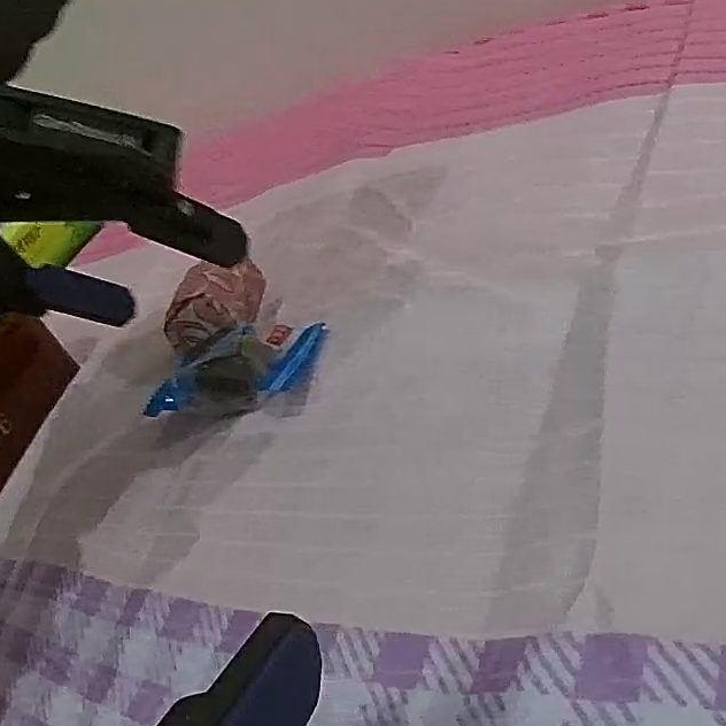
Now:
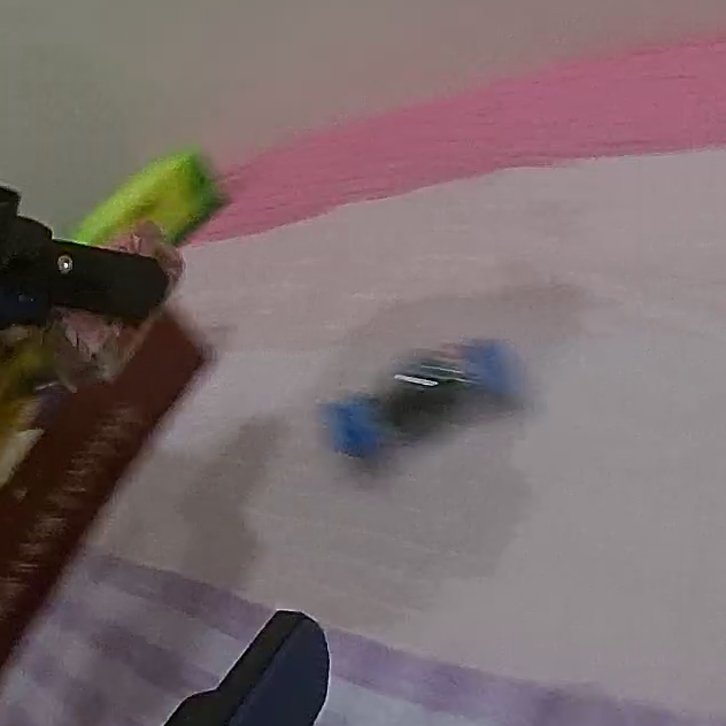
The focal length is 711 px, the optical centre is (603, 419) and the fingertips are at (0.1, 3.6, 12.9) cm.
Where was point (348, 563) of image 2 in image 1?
[191, 538]
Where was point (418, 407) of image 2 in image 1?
[238, 387]
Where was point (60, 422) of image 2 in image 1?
out of view
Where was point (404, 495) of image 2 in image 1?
[232, 470]
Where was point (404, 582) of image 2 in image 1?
[240, 552]
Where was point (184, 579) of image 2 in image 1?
[49, 568]
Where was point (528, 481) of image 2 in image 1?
[338, 447]
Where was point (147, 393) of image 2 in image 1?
[20, 406]
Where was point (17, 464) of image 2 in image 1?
out of view
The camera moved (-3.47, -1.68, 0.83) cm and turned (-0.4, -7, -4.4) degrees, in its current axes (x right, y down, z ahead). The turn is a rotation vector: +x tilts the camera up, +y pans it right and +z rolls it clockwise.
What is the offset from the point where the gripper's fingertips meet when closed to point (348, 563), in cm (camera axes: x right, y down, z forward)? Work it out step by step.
In image 1: (191, 538)
Lens distortion: significant, but it mostly cancels in the depth
Corrected for the turn = (191, 538) rotated by (0.4, 7, 4.4) degrees = (293, 499)
Disparity in y = 499 - 563 = -64 px
Pixels from centre = 499 - 419 = 80 px
Depth = (focal length · move down - pixels from centre · move ahead) / disparity = (711 · (-1.68) - 80 · 0.83) / (-64) = (-1194.48 - 66.4) / (-64) = -1260.88 / (-64) = 19.7 cm
Right of the camera ≈ -7.5 cm
Down from the camera ≈ 4.2 cm
From the fingertips = (right, down, depth) - fingertips = (-7.5, 4.2, 19.7) - (0.1, 3.6, 12.9) = (-7.6, 0.6, 6.8) cm
Is that point where the fingertips would close? no
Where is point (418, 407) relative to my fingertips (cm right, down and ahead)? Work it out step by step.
In image 1: (238, 387)
Lens distortion: too large to triangulate
Estimated depth ≈ 21.8 cm
Right of the camera = (x - centre x) · depth / focal length = (418 - 603) · 21.8 / 711 = -5.7 cm
Down from the camera = (y - centre y) · depth / focal length = (407 - 419) · 21.8 / 711 = -0.4 cm
From the fingertips = (right, down, depth) - fingertips = (-5.7, -0.4, 21.8) - (0.1, 3.6, 12.9) = (-5.8, -4.0, 8.9) cm
Is that point where the fingertips would close? no
